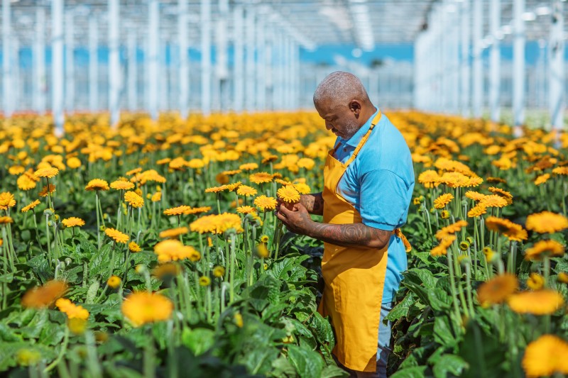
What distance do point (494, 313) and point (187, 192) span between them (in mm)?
3277

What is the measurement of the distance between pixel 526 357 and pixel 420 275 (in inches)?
51.7

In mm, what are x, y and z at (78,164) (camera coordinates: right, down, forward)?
(-1503, -176, 4895)

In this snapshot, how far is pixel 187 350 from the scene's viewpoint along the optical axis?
1.80m

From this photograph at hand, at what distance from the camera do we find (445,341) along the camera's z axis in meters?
2.12

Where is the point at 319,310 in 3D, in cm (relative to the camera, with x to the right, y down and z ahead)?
(16, 55, 301)

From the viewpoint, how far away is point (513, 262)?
8.71 ft

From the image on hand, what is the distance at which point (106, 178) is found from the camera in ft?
18.2

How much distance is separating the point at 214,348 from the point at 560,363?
96 centimetres

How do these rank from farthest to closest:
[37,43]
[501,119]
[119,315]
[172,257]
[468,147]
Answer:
[37,43] > [501,119] > [468,147] > [119,315] > [172,257]

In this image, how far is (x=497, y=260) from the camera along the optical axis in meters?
1.86

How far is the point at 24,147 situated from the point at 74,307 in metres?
6.08

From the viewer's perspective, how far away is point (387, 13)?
96.7 feet

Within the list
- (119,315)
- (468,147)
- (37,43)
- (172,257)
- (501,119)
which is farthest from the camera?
(37,43)

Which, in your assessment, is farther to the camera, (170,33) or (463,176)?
(170,33)

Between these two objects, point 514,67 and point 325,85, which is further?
point 514,67

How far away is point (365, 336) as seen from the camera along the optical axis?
2.72 metres

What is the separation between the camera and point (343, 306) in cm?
278

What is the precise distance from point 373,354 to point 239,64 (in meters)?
22.0

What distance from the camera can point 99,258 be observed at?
9.91ft

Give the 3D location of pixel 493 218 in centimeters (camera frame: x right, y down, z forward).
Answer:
(64, 9, 205)

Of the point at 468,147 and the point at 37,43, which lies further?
the point at 37,43

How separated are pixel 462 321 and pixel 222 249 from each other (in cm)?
116
